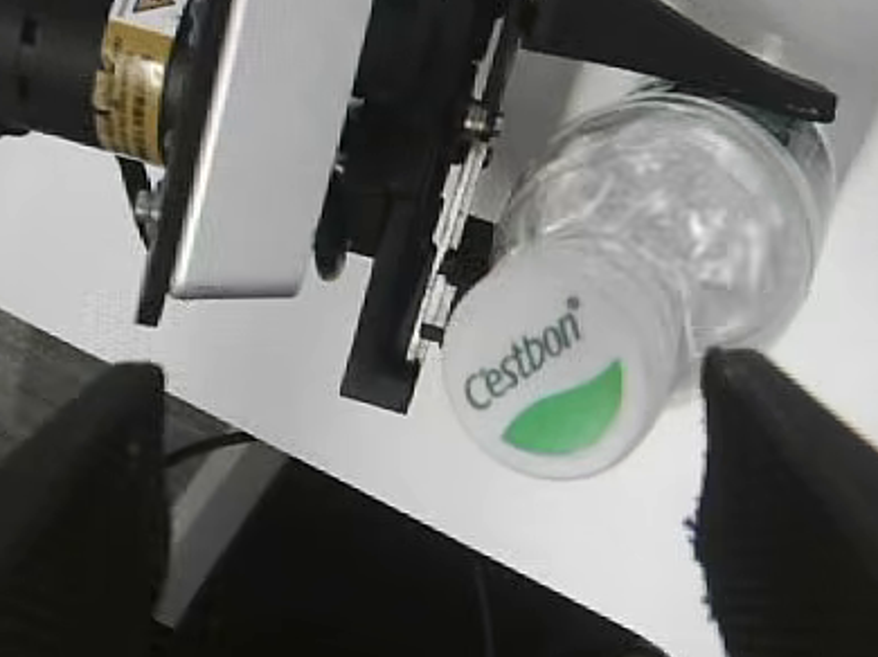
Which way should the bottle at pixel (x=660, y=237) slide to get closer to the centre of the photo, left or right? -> left
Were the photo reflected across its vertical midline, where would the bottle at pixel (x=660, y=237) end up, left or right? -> left
